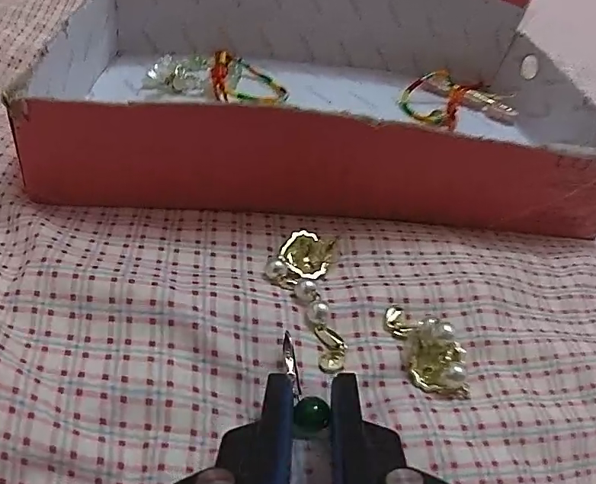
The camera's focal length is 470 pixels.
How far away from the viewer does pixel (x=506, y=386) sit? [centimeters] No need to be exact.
about 13 cm
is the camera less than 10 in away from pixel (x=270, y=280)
yes
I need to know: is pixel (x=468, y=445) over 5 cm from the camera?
yes
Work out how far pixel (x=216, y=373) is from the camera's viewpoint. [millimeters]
about 124 mm
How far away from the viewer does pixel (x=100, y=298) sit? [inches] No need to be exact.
about 5 in
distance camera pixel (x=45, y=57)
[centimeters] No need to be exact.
about 16 cm
